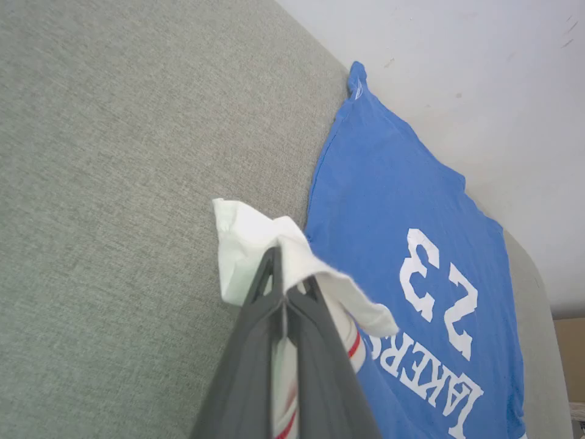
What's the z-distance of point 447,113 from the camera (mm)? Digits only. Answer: 549
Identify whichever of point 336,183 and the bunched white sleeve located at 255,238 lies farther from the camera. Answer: point 336,183
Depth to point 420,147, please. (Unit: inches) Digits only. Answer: 16
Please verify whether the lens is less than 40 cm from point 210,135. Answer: Yes
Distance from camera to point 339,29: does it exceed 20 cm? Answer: Yes
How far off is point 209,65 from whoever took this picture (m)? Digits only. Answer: 0.23
